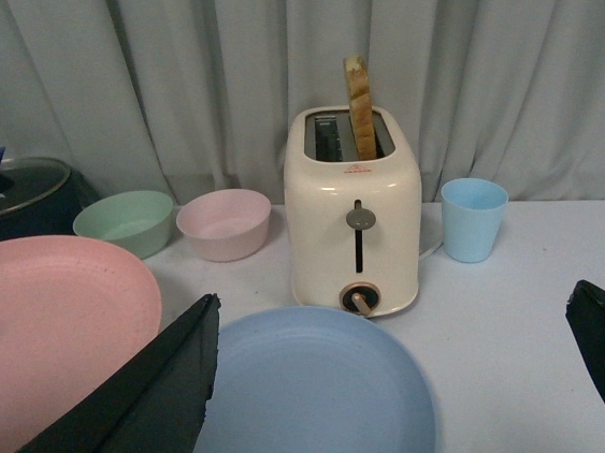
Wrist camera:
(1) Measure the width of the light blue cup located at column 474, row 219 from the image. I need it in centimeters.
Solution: 6.6 cm
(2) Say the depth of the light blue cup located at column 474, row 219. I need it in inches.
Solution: 18.7 in
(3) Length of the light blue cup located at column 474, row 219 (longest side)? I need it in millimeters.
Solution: 102 mm
